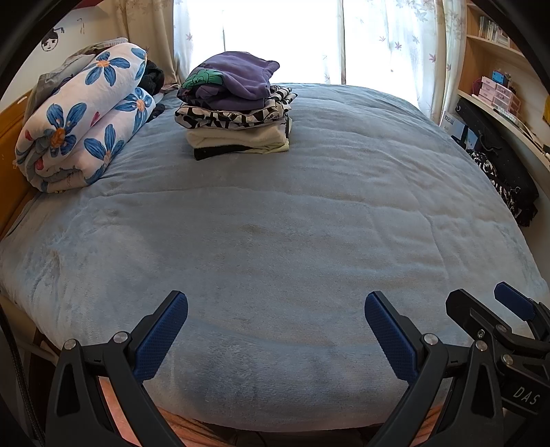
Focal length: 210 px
camera range to the light blue fleece blanket at (292, 224):
329 millimetres
pixel (299, 146) range from camera:
502 millimetres
pixel (427, 294) camera depth:
240 millimetres
pixel (354, 344) vs pixel (422, 236) farther:
Pixel (422, 236)
depth reading for pixel (368, 145):
517 millimetres
est. distance pixel (368, 145) to pixel (427, 294):
440 millimetres
far object pixel (286, 131) vs pixel (244, 233):
Pixel (286, 131)
Euclidean the light blue fleece blanket at (292, 224)–pixel (286, 131):
325 millimetres
